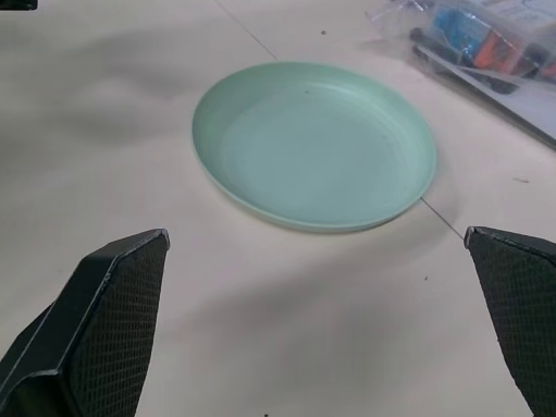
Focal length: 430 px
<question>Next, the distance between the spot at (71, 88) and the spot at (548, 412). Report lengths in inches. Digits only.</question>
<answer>15.0</answer>
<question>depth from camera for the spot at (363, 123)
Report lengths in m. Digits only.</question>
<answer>0.376</answer>
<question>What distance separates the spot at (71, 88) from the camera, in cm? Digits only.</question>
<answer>35.3</answer>
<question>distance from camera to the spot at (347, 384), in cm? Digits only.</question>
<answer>23.2</answer>
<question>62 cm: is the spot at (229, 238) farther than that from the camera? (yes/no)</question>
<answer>No</answer>
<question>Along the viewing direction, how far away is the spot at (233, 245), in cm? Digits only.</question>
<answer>27.8</answer>
